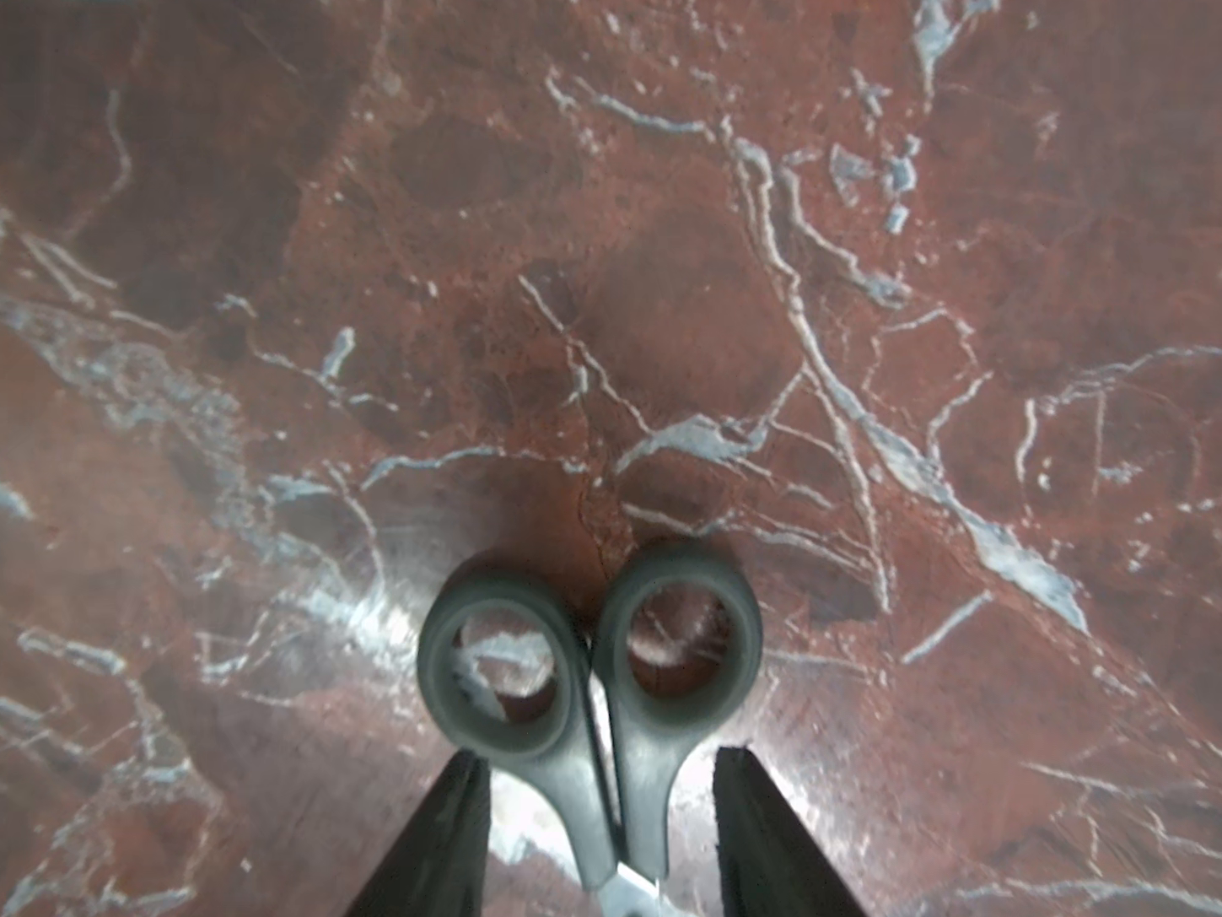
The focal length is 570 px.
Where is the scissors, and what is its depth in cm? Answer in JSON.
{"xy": [547, 751], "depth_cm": 10.6}
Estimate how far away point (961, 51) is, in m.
0.095
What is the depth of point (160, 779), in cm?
11.3
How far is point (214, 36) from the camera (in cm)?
9.0
